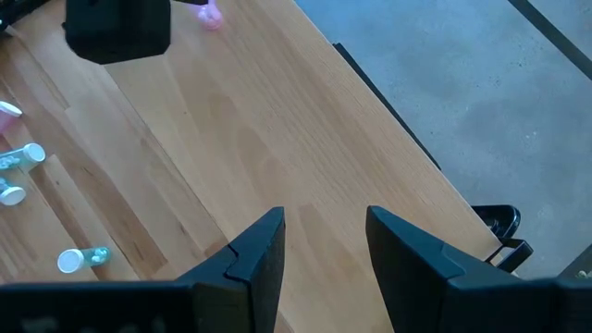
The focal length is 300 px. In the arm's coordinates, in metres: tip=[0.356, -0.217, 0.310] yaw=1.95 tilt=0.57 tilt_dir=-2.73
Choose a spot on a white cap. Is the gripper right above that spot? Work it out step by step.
White cap: pixel (70, 259)
Going straight down, the gripper lands at: (316, 226)
Gap right in the picture: about -0.287 m
Gap up in the picture: about -0.040 m
Picture right, in the arm's axes = (cos(yaw), sin(yaw)) = (cos(1.95), sin(1.95)) = (-0.370, 0.929)
Picture up, in the arm's axes = (-sin(yaw), cos(yaw)) = (-0.929, -0.370)
Move = gap right * picture right + gap up * picture up = -0.287 * (-0.370, 0.929) + (-0.040) * (-0.929, -0.370) = (0.143, -0.252) m
New position = tip + move = (0.356, -0.217) + (0.143, -0.252) = (0.499, -0.469) m
Distance to move = sqrt(0.143^2 + (-0.252)^2) = 0.290 m
Lined up (within 0.02 m)? 0.290 >= 0.02, so no
